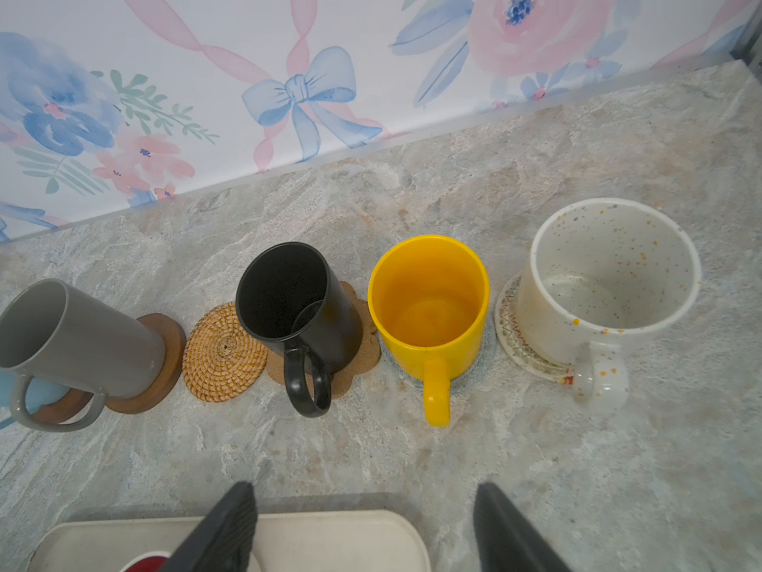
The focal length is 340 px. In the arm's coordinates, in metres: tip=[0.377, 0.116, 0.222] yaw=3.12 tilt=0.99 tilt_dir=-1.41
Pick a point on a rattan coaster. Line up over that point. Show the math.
Rattan coaster: at (224, 358)
Where the gripper would land: (429, 502)
Offset right in the image ≈ -0.206 m
Offset up in the image ≈ 0.133 m
Image right, in the arm's axes = (cos(yaw), sin(yaw)) = (cos(3.12), sin(3.12)) = (-1.000, 0.022)
Image up, in the arm's axes = (-sin(yaw), cos(yaw)) = (-0.022, -1.000)
Move = offset right × image right + offset up × image up = -0.206 × (-1.000, 0.022) + 0.133 × (-0.022, -1.000) = (0.203, -0.138) m
Goal = tip + move = (0.377, 0.116) + (0.203, -0.138) = (0.580, -0.022) m
Length of the move = √(0.203² + (-0.138)²) = 0.245 m
Lined up to begin with (within 0.02 m)? 0.245 ≥ 0.02, so no
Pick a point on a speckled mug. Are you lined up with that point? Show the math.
Speckled mug: at (611, 277)
Where the gripper would land: (429, 502)
Offset right in the image ≈ 0.163 m
Offset up in the image ≈ 0.148 m
Image right, in the arm's axes = (cos(yaw), sin(yaw)) = (cos(3.12), sin(3.12)) = (-1.000, 0.022)
Image up, in the arm's axes = (-sin(yaw), cos(yaw)) = (-0.022, -1.000)
Move = offset right × image right + offset up × image up = 0.163 × (-1.000, 0.022) + 0.148 × (-0.022, -1.000) = (-0.166, -0.144) m
Goal = tip + move = (0.377, 0.116) + (-0.166, -0.144) = (0.211, -0.028) m
Length of the move = √((-0.166)² + (-0.144)²) = 0.220 m
Lined up (within 0.02 m)? 0.220 ≥ 0.02, so no
